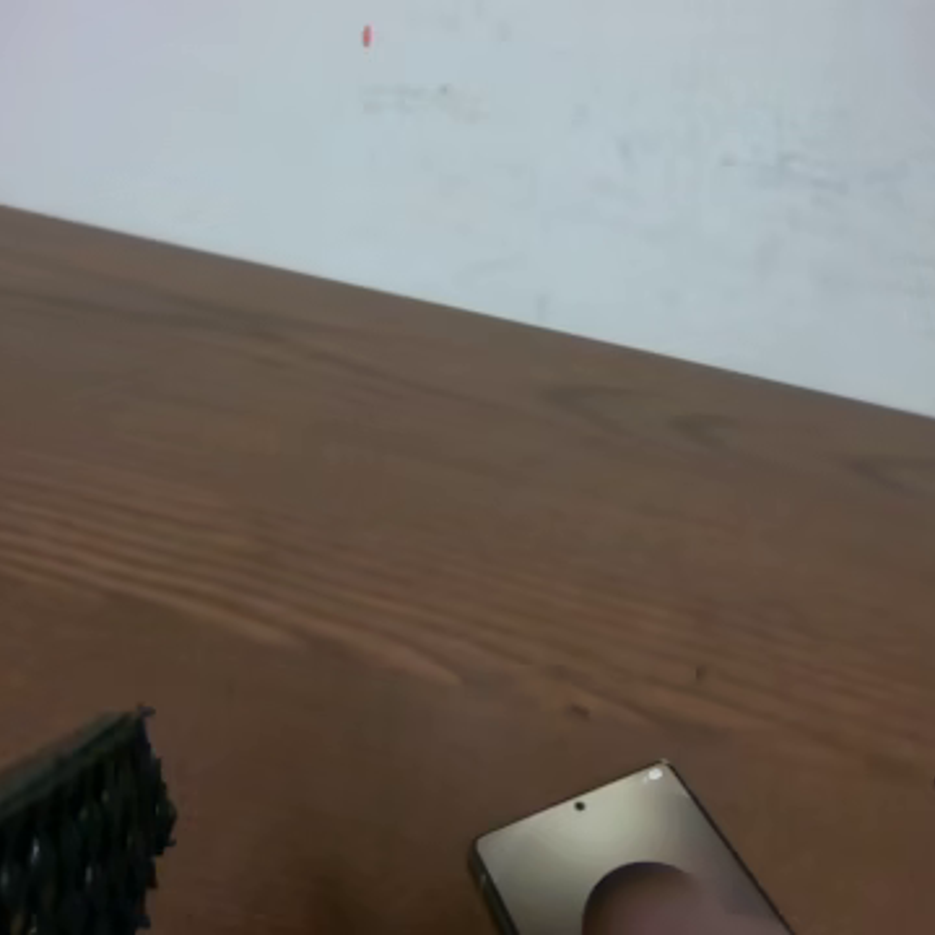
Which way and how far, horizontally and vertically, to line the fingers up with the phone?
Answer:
Jog 1.3 centimetres right and 14.9 centimetres down.
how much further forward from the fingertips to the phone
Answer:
Approximately 10.6 centimetres.
